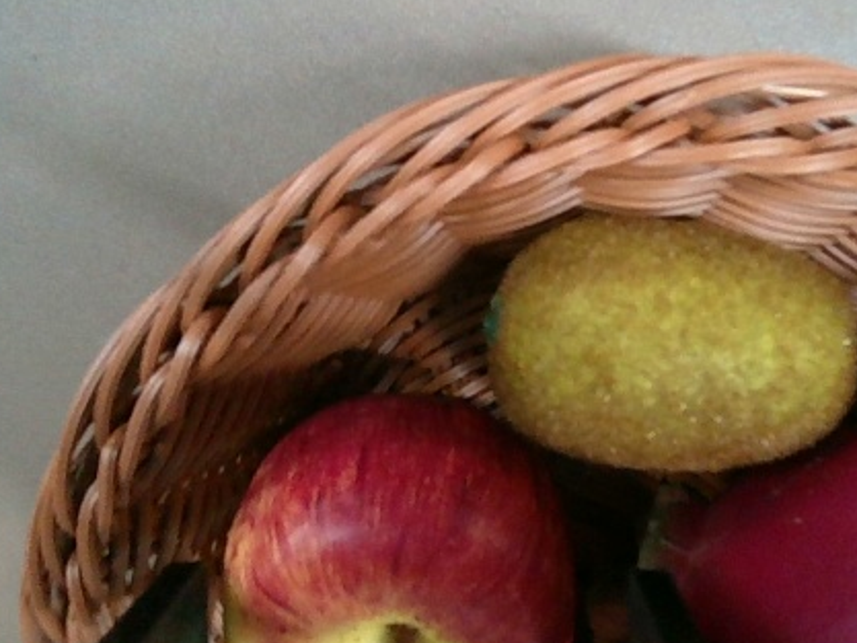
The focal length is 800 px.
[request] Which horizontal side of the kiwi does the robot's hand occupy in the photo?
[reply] left
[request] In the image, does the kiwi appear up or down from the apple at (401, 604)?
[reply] up
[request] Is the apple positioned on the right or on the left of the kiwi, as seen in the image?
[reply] left
